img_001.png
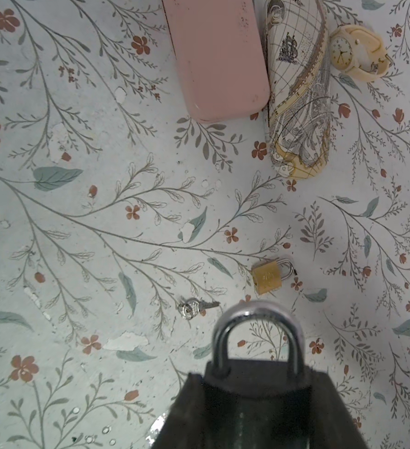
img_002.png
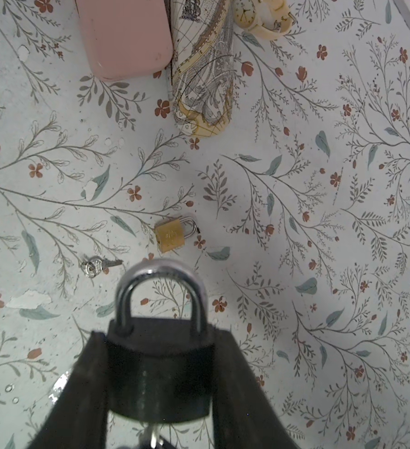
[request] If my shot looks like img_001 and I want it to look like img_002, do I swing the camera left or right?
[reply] Right.
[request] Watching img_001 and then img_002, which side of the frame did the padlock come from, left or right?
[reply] Right.
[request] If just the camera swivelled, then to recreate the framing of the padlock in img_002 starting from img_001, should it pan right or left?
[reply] Right.
